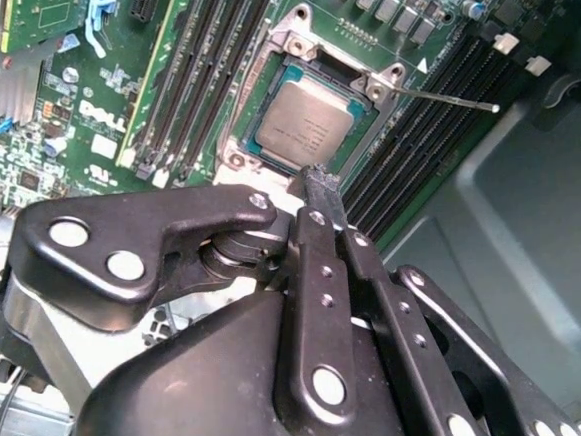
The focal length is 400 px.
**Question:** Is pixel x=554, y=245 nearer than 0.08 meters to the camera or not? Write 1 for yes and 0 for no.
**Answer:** 0

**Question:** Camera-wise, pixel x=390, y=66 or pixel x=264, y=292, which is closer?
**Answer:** Checking pixel x=390, y=66 against pixel x=264, y=292, the one with less depth is pixel x=264, y=292.

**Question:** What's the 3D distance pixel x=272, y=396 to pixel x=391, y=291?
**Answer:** In the real scene, pixel x=272, y=396 and pixel x=391, y=291 are separated by 0.048 meters, point to point.

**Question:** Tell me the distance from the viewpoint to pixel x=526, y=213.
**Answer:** The image puts pixel x=526, y=213 at a depth of 0.181 meters.

